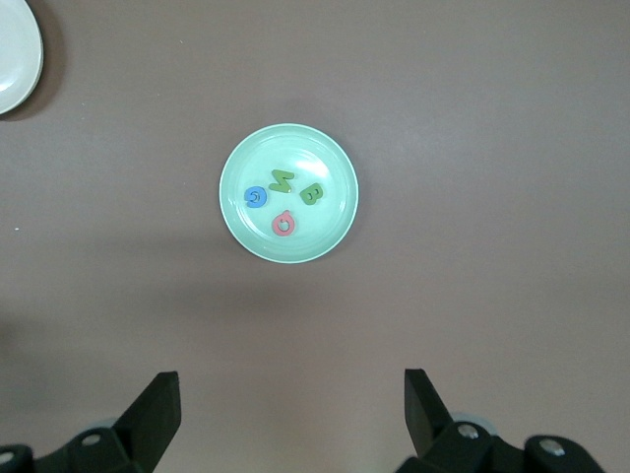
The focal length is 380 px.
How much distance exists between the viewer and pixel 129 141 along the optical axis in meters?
0.562

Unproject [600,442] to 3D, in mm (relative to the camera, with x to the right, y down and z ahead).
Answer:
(462, 334, 616)

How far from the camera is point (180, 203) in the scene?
0.573 metres

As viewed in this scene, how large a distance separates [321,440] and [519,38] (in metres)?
0.682

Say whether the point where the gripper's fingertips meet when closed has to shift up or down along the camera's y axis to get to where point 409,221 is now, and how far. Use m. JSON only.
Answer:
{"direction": "up", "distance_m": 0.085}

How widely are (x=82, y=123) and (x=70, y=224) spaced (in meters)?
0.153

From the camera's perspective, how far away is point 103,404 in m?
0.620

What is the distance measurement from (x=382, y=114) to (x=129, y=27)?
1.258 feet

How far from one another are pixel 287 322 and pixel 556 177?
1.504 ft

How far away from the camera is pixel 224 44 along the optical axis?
0.541 meters

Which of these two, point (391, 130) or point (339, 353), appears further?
point (339, 353)

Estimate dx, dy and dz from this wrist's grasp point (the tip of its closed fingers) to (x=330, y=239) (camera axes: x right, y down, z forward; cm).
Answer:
(3.0, -5.7, 39.5)

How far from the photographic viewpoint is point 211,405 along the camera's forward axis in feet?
2.027

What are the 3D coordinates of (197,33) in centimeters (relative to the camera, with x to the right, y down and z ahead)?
(-17.1, -29.1, 53.9)

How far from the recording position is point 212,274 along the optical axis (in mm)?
587

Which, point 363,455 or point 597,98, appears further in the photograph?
point 363,455

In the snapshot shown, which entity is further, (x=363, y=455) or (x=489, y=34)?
(x=363, y=455)

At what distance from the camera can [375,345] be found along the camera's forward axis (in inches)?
23.59

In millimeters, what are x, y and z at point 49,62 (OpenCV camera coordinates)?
(-388, -255, 548)

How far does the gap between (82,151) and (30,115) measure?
0.090 m

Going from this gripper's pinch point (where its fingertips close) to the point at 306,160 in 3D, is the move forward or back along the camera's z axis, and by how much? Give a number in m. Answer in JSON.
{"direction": "forward", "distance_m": 0.393}

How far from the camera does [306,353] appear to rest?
0.603 metres

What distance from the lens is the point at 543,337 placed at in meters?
0.593

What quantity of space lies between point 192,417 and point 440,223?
504mm

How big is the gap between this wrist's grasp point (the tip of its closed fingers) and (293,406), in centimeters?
50.1
